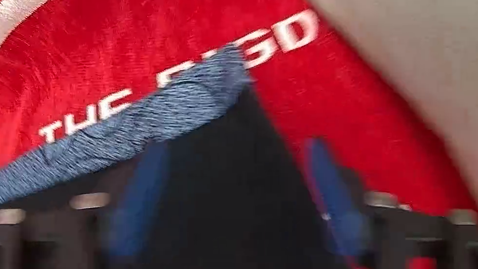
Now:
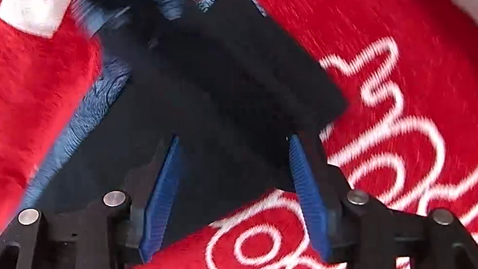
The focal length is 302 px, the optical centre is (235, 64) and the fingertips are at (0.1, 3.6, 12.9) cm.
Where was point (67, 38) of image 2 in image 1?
[2, 66]
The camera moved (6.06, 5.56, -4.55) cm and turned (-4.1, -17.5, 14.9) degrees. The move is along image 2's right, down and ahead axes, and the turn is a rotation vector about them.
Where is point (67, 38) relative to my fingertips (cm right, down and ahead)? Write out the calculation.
In image 1: (2, 66)
Lens distortion: too large to triangulate
Depth by eye ≈ 29.1 cm
Right of the camera ≈ -18.3 cm
Down from the camera ≈ -2.8 cm
Offset = (right, down, depth) - fingertips = (-18.3, -2.8, 29.1) - (0.1, 3.6, 12.9) = (-18.4, -6.4, 16.2) cm
Between the fingers? no
